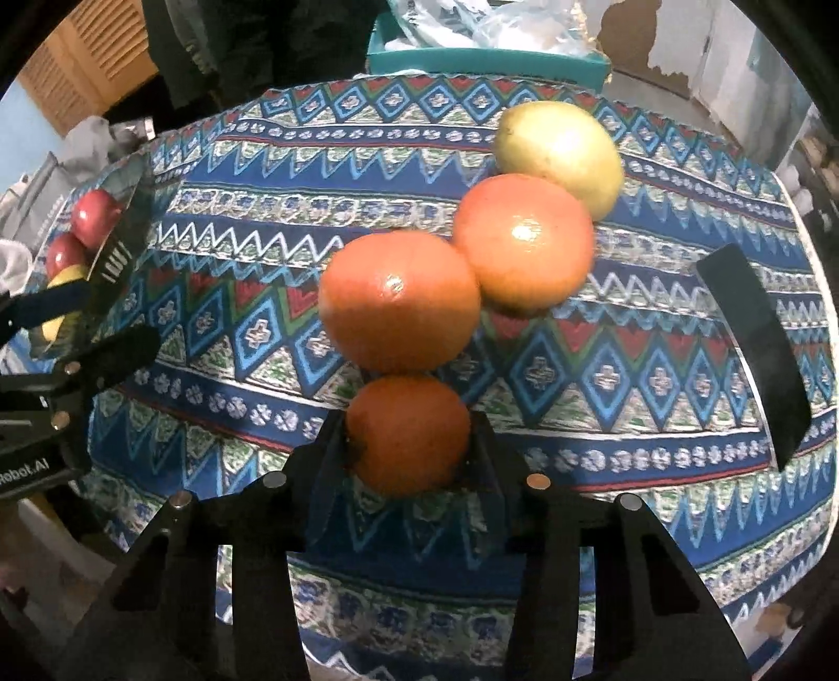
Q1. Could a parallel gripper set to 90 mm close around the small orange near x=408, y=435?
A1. yep

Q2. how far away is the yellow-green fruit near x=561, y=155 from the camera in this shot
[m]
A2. around 0.127 m

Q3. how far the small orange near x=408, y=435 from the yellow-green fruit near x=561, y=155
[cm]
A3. around 14.5 cm

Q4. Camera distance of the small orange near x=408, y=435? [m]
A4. around 0.097 m

